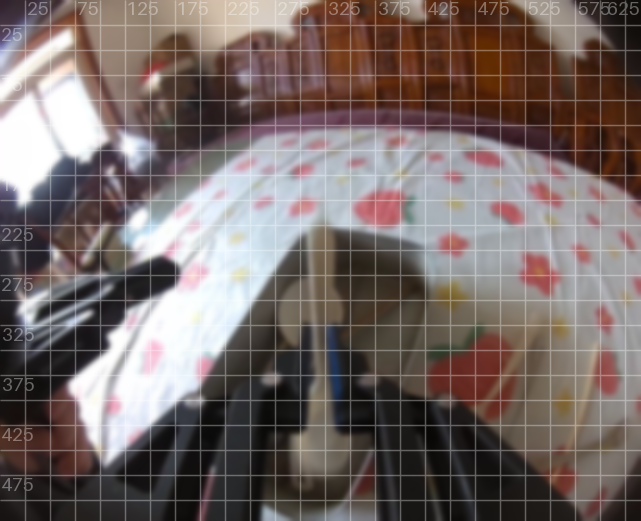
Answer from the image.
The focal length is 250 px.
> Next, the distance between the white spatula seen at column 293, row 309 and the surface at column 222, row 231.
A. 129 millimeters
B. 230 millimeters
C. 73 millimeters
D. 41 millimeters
B. 230 millimeters
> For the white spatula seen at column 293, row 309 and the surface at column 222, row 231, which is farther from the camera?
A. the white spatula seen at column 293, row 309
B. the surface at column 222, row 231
B. the surface at column 222, row 231
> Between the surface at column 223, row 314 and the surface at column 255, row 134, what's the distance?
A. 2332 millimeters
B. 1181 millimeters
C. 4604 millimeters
B. 1181 millimeters
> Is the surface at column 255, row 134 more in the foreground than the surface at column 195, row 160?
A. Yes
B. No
B. No
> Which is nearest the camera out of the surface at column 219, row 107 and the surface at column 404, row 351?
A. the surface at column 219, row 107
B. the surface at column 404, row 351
B. the surface at column 404, row 351
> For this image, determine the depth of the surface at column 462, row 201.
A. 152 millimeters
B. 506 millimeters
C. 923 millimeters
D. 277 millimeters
D. 277 millimeters
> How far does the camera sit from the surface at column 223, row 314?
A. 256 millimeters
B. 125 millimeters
A. 256 millimeters
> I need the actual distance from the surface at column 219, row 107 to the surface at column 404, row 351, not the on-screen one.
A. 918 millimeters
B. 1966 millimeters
B. 1966 millimeters
